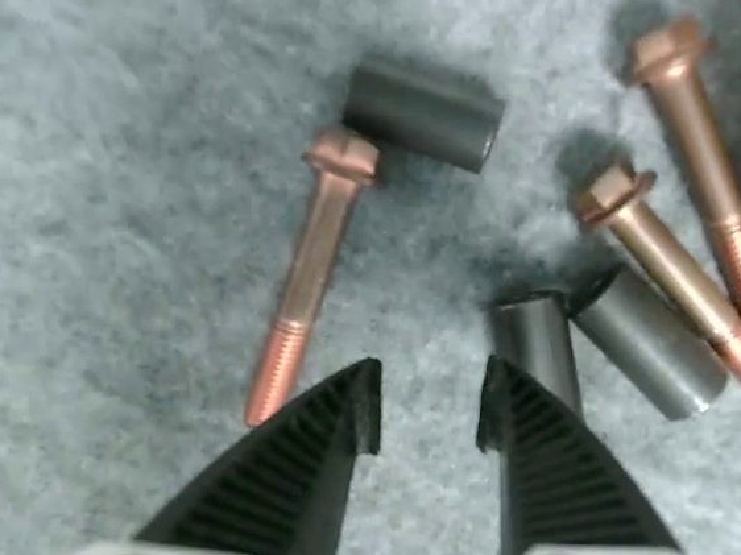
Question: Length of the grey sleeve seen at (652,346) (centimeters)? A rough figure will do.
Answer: around 3 centimeters

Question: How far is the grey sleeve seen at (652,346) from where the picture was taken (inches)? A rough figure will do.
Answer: around 5 inches

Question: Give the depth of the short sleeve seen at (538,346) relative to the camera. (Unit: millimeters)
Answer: around 132 millimeters

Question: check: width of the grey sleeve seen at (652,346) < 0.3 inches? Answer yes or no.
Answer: no

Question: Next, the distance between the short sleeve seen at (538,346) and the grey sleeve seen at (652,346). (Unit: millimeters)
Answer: around 24 millimeters

